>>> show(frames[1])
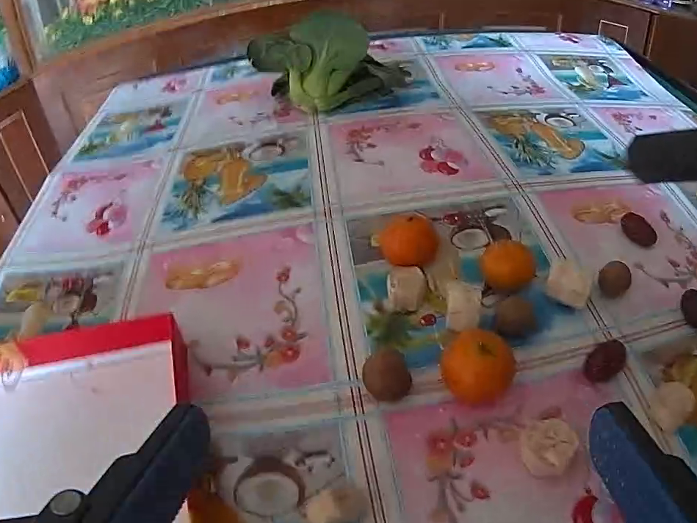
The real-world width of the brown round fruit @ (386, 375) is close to 0.022 meters.
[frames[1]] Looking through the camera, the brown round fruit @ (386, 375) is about 0.207 meters away.
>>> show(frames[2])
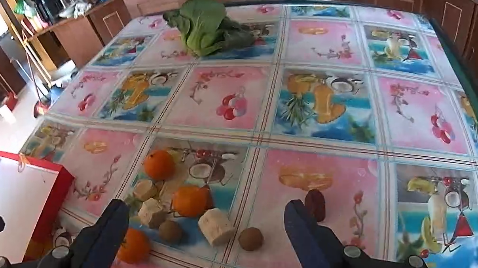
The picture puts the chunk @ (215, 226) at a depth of 0.195 meters.
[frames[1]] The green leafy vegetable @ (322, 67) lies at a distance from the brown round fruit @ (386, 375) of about 0.323 meters.
